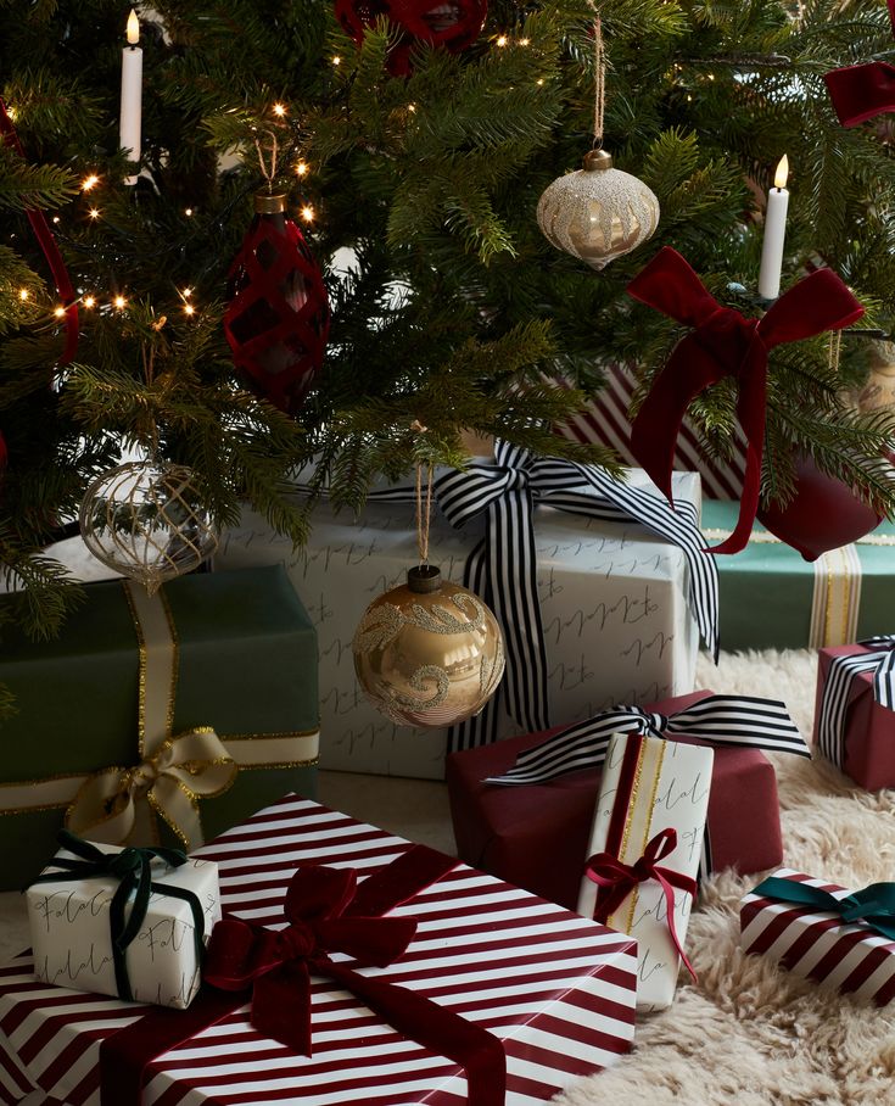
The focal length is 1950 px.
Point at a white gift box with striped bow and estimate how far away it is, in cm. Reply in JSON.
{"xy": [577, 597], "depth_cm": 134.9}
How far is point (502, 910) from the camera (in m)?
1.150
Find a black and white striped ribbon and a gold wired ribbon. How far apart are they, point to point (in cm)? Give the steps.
Black and white striped ribbon: at (684, 722), depth ≈ 129.6 cm
Gold wired ribbon: at (158, 752), depth ≈ 125.7 cm
Gap in the image plane ≈ 34.3 cm
Depth gap = 129.6 − 125.7 = 3.9 cm
Total distance = √(gap in the image plane² + depth gap²) = √(34.3² + 3.9²) = 34.5 cm
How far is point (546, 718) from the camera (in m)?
1.368
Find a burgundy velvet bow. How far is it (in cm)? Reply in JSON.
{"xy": [725, 358], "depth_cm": 106.3}
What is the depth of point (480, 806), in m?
1.262
